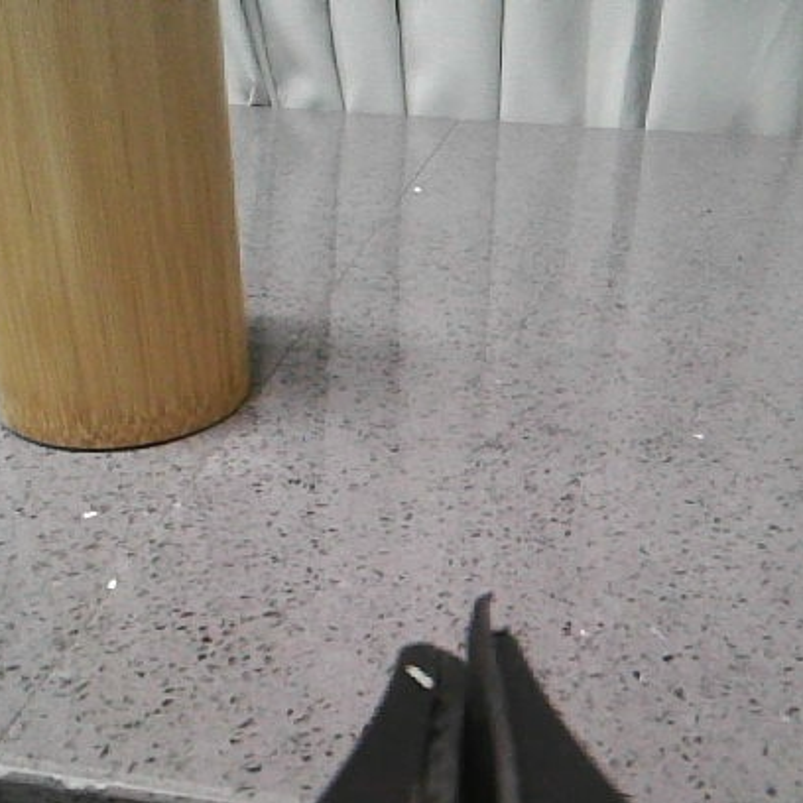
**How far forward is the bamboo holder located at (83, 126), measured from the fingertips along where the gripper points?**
Around 16.5 cm

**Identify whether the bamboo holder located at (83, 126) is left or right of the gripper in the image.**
Left

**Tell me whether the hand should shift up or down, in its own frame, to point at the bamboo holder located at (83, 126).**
Up

